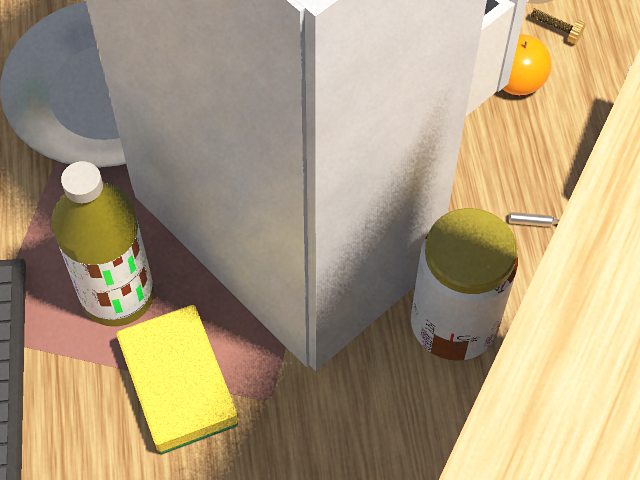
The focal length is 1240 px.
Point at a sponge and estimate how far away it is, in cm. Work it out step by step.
Pixel: (177, 379)
Endpoints: (156, 317), (199, 440)
Span in pixels = √((199 - 156)² + (440 - 317)²) = 130 px
Physical span ≈ 11.5 cm
Depth = focal length · physical span / span in pixels = 1240 · 11.5 / 130 = 109.7 cm
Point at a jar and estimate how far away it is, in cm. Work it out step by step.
Pixel: (463, 283)
Endpoints: (417, 272), (508, 295)
Span in pixels = √((508 - 417)² + (295 - 272)²) = 94 px
Physical span ≈ 7.6 cm
Depth = focal length · physical span / span in pixels = 1240 · 7.6 / 94 = 100.3 cm
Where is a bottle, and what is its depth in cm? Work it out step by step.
Pixel: (102, 247)
Endpoints: (63, 257), (139, 229)
Span in pixels = √((139 - 63)² + (257 - 229)²) = 81 px
Physical span ≈ 6.6 cm
Depth = focal length · physical span / span in pixels = 1240 · 6.6 / 81 = 101.0 cm
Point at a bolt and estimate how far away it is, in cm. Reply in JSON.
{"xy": [561, 25], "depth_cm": 125.9}
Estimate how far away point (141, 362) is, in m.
1.064
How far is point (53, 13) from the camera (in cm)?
125.4
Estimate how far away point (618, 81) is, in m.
1.244
